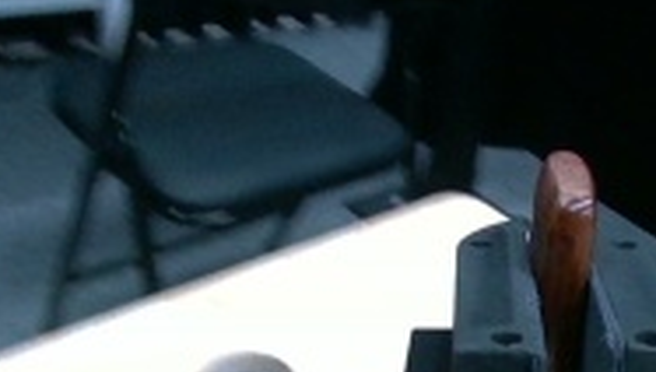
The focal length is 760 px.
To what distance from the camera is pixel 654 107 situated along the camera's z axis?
136.0 cm

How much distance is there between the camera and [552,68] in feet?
5.032

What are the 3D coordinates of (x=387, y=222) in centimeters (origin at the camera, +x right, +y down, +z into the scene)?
(4.3, 2.6, 54.3)

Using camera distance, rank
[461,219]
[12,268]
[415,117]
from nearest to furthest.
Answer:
[461,219]
[415,117]
[12,268]

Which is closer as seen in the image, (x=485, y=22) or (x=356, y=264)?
(x=356, y=264)

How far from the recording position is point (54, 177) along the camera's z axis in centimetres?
165.7

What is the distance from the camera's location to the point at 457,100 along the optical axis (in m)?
1.434

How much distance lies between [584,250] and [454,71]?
136.1cm

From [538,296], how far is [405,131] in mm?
960

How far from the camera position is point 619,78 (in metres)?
1.408

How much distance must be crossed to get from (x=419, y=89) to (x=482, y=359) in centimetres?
104.8

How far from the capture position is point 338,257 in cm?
50.2

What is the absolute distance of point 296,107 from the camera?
1.057 metres

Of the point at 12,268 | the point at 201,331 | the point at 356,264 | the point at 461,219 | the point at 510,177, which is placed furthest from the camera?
the point at 510,177

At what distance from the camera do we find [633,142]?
4.653 ft

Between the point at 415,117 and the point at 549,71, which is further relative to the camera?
the point at 549,71

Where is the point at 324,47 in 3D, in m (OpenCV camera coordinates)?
(0.002, -0.418, 2.415)

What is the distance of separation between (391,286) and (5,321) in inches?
38.61

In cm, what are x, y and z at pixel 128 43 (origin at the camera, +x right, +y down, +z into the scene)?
(-18.5, -13.4, 79.5)

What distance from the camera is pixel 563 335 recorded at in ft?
0.287

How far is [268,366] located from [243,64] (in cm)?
79.4

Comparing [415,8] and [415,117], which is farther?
[415,117]

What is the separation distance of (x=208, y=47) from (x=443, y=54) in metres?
0.439
